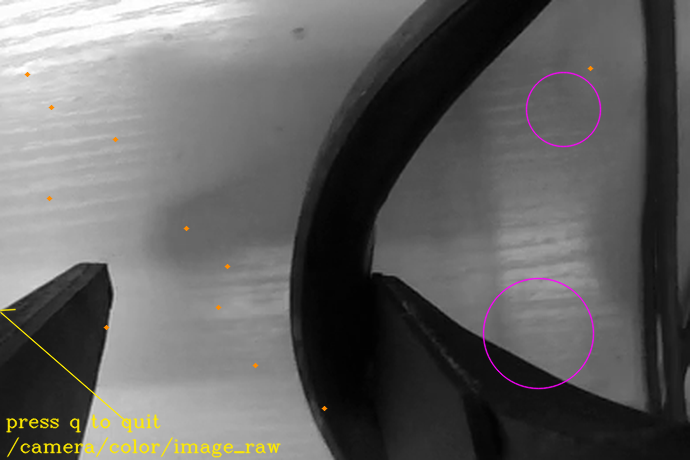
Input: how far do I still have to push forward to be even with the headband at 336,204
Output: 0.8 cm
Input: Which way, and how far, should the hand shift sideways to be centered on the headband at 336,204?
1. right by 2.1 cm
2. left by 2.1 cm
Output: 1
